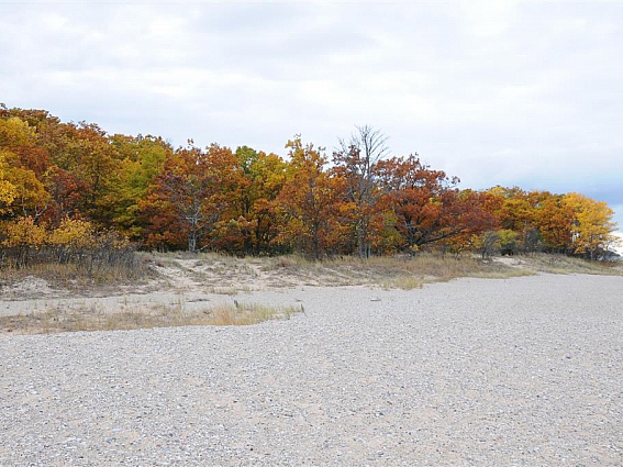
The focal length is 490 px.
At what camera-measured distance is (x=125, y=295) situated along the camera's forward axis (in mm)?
14519

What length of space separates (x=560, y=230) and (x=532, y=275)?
2463 centimetres

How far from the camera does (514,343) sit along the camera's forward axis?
860cm

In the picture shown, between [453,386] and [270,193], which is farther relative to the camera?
[270,193]

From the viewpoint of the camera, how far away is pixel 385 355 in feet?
24.2

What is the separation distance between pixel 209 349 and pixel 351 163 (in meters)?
22.4

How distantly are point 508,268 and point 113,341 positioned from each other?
26.8m

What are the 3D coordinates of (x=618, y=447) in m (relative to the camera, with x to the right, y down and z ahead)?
(2.74, 1.92, 4.47)

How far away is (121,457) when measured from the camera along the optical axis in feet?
12.8

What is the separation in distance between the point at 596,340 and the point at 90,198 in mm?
28889

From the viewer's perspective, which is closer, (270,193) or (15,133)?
(15,133)

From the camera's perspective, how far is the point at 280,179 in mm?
31311

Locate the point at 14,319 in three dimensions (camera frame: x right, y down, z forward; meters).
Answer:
(-6.30, 1.82, 10.18)

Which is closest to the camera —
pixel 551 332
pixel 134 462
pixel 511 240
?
pixel 134 462

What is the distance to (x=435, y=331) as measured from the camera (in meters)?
9.45

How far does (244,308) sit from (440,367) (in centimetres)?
603

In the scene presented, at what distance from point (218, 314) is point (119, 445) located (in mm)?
6589

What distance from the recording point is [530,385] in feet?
20.3

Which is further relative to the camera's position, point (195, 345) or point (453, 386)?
point (195, 345)

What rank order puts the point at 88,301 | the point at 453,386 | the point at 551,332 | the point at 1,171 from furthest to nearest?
the point at 1,171, the point at 88,301, the point at 551,332, the point at 453,386

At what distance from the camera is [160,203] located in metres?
28.5

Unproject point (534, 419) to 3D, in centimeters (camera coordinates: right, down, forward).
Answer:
(227, 190, 507)

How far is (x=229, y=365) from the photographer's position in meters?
6.57
